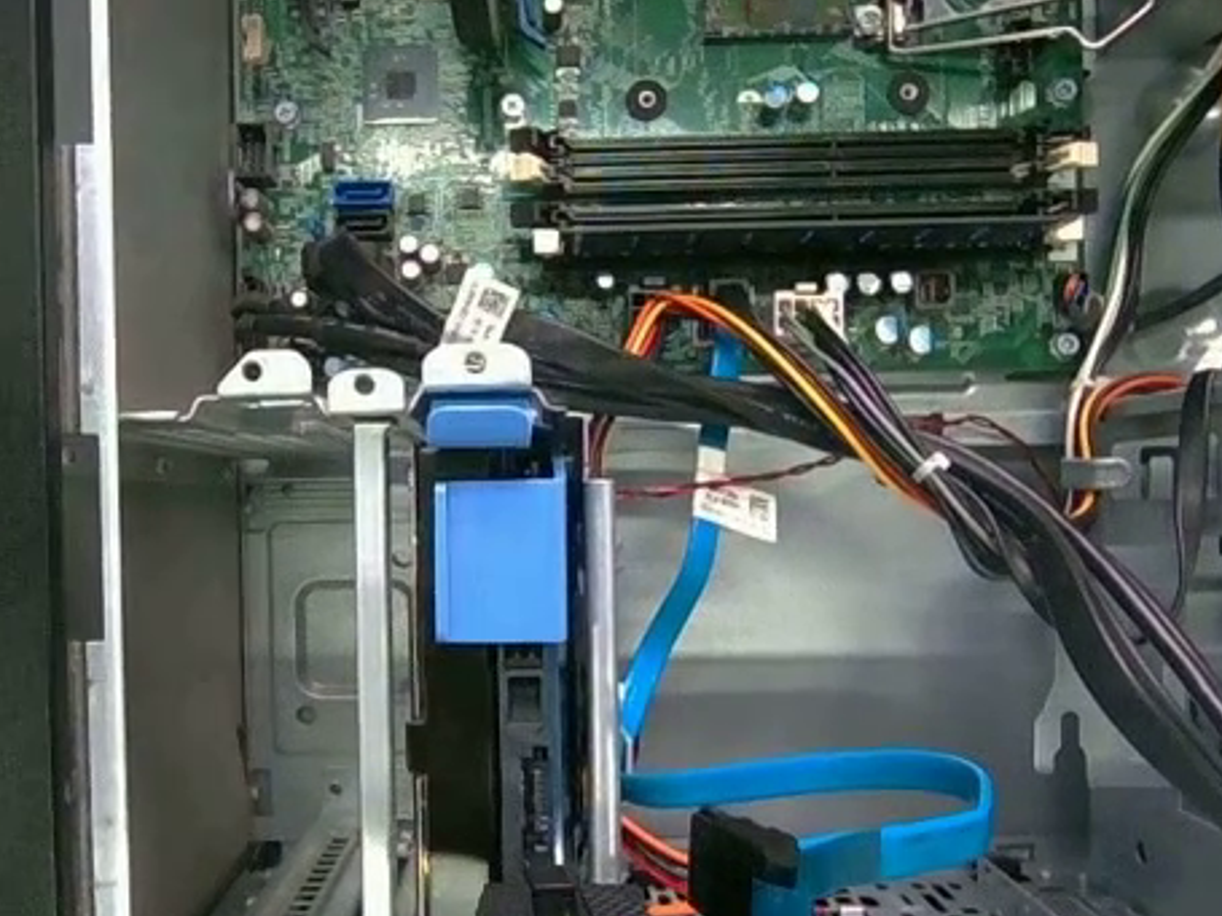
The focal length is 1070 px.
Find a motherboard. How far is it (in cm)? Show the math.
Pixel: (597, 81)
Edge pixels: (240, 120), (1083, 120)
Span in pixels = 1083 − 240 = 843 px
Physical span ≈ 24.3 cm
Depth = focal length × physical span ÷ span in pixels = 1070 × 24.3 ÷ 843 = 30.8 cm
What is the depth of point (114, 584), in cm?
16.5
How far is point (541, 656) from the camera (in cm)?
17.7
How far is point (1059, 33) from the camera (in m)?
0.287
